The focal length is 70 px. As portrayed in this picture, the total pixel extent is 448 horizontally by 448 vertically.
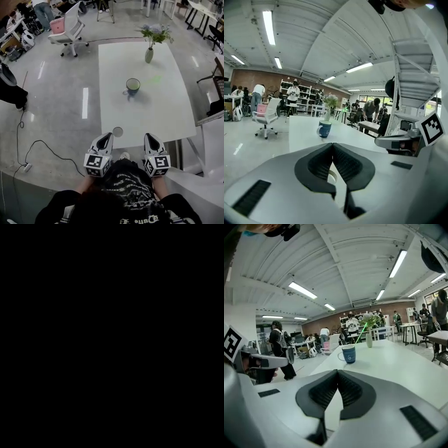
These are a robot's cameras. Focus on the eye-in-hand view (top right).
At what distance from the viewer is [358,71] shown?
3.773 metres

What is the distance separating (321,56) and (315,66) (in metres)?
1.335

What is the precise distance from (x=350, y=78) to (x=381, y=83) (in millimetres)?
2528

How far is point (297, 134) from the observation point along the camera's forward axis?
1.437 ft

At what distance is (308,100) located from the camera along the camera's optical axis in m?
5.502

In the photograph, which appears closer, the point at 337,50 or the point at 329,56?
the point at 337,50

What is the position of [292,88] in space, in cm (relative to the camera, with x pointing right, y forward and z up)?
(-235.7, 302.9, 128.4)

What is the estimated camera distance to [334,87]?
6.378 metres

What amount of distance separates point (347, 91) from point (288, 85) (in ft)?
18.035

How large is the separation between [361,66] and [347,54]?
2.855ft

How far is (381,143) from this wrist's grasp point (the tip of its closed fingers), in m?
0.151

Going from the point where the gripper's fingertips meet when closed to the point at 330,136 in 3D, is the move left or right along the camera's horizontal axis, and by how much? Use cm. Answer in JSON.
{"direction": "left", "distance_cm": 4.4}

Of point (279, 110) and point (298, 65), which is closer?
point (279, 110)

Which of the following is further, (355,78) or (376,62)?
(355,78)

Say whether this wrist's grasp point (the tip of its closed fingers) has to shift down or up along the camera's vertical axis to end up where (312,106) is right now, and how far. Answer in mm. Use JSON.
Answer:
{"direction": "up", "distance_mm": 389}

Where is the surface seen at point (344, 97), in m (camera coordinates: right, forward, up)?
(0.956, 6.890, 1.555)

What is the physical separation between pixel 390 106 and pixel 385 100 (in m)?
0.706

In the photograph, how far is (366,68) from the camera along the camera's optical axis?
3211 mm

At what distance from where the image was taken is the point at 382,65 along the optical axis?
2.555 metres

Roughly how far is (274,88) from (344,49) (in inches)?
206.41

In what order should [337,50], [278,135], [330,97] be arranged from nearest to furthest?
[330,97] → [278,135] → [337,50]

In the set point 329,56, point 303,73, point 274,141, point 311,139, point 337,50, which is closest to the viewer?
point 311,139

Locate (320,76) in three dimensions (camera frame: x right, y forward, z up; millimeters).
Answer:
(-1353, 5479, 3250)

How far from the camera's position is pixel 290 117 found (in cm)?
80.8

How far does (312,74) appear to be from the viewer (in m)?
4.862

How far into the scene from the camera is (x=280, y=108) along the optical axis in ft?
11.215

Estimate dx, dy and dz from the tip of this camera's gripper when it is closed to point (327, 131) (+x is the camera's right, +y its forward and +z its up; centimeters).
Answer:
(-6.5, 36.4, -8.9)
